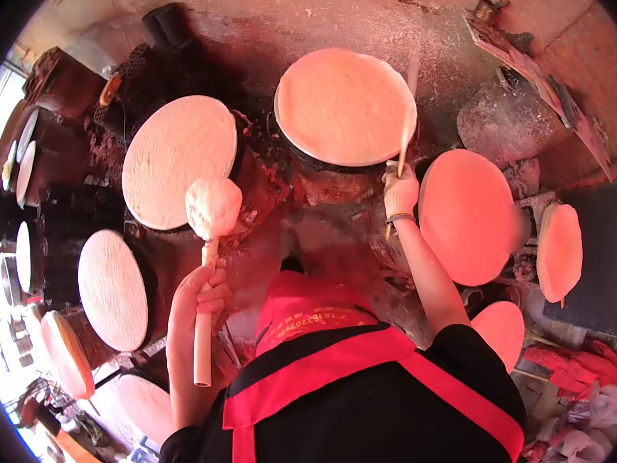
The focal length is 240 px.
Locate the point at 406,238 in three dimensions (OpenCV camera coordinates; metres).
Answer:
(0.185, 0.014, 0.420)

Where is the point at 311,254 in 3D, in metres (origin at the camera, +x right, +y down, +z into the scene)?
(0.017, 0.130, 1.335)

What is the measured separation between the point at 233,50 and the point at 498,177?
1.386 meters

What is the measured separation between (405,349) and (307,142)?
1.548ft

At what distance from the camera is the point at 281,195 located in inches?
40.74

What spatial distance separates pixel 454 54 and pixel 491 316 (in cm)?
103.4

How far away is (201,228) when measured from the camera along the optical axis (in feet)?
1.213

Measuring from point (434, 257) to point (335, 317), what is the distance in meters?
0.220

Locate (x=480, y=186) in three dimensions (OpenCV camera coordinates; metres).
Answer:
(0.459, -0.123, 0.506)

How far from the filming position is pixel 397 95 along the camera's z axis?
0.531m

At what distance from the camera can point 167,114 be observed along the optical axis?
53.0 cm

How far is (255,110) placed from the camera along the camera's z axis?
140.1 centimetres

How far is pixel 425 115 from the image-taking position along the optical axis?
3.827 ft

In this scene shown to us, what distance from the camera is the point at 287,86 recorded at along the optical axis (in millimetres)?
540

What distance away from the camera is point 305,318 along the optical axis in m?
0.441

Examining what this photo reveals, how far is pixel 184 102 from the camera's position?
53.4 centimetres
